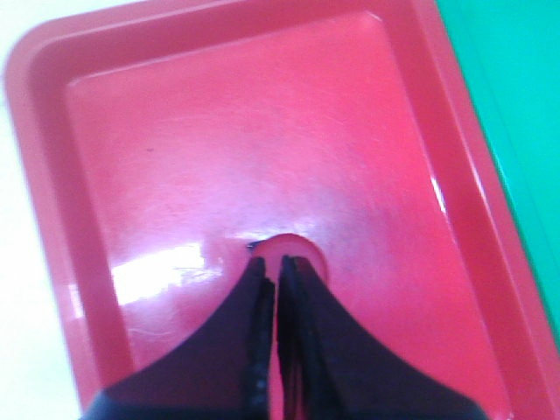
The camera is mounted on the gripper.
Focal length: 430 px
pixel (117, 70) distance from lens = 0.28 m
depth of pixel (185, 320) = 0.26 m
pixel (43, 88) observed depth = 0.25 m
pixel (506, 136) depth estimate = 0.28 m
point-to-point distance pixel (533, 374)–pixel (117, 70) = 0.31 m
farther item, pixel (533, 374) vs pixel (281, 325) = pixel (533, 374)
